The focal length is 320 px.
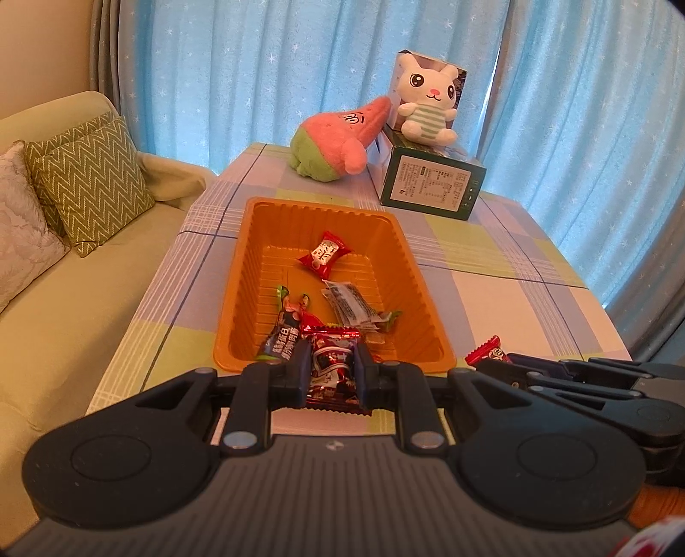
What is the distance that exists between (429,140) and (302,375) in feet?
1.903

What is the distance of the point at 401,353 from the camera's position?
1.134ft

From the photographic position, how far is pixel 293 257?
45.2 cm

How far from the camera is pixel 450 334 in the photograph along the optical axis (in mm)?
393

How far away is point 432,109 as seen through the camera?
539 mm

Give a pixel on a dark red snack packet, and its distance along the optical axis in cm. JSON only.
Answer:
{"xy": [332, 363], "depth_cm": 14.2}

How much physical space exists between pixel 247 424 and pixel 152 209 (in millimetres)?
1209

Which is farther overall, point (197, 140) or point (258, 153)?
point (197, 140)

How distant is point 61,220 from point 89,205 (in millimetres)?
123

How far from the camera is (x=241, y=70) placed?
0.876 metres

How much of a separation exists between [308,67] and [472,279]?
749mm

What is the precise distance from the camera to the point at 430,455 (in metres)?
0.055

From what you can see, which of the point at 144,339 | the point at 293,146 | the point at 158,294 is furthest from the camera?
the point at 293,146

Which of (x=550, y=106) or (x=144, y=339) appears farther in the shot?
(x=550, y=106)

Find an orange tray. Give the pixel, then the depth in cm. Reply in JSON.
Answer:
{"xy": [239, 274], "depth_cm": 31.3}

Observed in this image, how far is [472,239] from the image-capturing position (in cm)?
59.9

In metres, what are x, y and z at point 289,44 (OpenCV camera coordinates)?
(-0.133, -0.669, 0.768)

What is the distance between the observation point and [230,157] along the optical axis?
1090 mm

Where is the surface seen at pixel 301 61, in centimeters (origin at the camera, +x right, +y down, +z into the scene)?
(-9.8, -61.5, 79.5)
